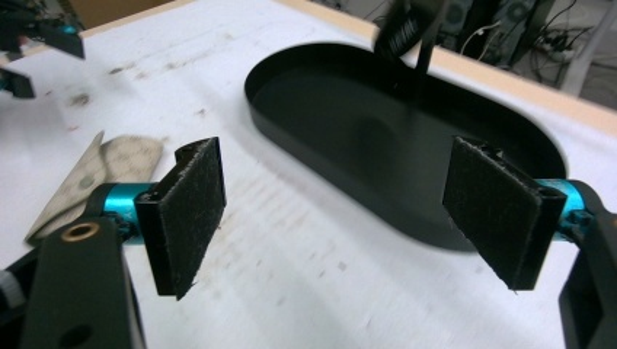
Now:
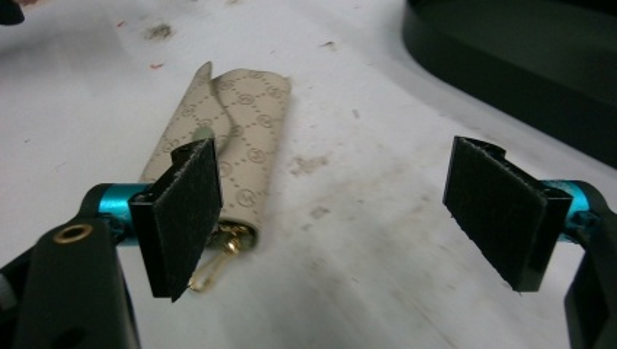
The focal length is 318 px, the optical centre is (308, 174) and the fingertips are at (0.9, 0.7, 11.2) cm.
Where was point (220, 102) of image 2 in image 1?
[104, 160]
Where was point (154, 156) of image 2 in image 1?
[55, 197]
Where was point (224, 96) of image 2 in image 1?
[108, 155]
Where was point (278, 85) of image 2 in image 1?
[149, 146]
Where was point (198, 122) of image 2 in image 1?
[86, 174]
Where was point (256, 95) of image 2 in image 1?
[132, 154]
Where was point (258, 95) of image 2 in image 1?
[133, 154]
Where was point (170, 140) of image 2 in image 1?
[67, 185]
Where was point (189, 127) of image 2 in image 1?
[80, 177]
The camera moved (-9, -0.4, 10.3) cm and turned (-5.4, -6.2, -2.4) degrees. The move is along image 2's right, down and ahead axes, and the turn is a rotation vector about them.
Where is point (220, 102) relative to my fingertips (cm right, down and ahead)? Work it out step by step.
Match in image 1: (104, 160)
Lens distortion: small
Without the rotation = (104, 160) rotated by (5.4, 6.2, 2.4) degrees = (149, 124)
Parallax in x = 149 - 220 = -71 px
Pixels from centre = 149 - 308 = -159 px
Depth = (focal length * move right - pixels from centre * move ahead) / parallax = (318 * (-9) - (-159) * 10.3) / (-71) = (-2862 - (-1637.7)) / (-71) = -1224.3 / (-71) = 17.2 cm
Right of the camera = (x - centre x) * depth / focal length = (220 - 308) * 17.2 / 318 = -4.8 cm
Down from the camera = (y - centre y) * depth / focal length = (102 - 174) * 17.2 / 318 = -3.9 cm
Offset = (right, down, depth) - fingertips = (-4.8, -3.9, 17.2) - (0.9, 0.7, 11.2) = (-5.7, -4.6, 6.0) cm
Would closing now pinch that exact spot? no
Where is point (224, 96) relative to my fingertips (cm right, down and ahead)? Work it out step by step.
Match in image 1: (108, 155)
Lens distortion: small
Without the rotation = (108, 155) rotated by (5.4, 6.2, 2.4) degrees = (153, 119)
Parallax in x = 153 - 224 = -71 px
Pixels from centre = 153 - 308 = -155 px
Depth = (focal length * move right - pixels from centre * move ahead) / parallax = (318 * (-9) - (-155) * 10.3) / (-71) = (-2862 - (-1596.5)) / (-71) = -1265.5 / (-71) = 17.8 cm
Right of the camera = (x - centre x) * depth / focal length = (224 - 308) * 17.8 / 318 = -4.7 cm
Down from the camera = (y - centre y) * depth / focal length = (96 - 174) * 17.8 / 318 = -4.4 cm
Offset = (right, down, depth) - fingertips = (-4.7, -4.4, 17.8) - (0.9, 0.7, 11.2) = (-5.6, -5.1, 6.6) cm
Would closing now pinch that exact spot? no
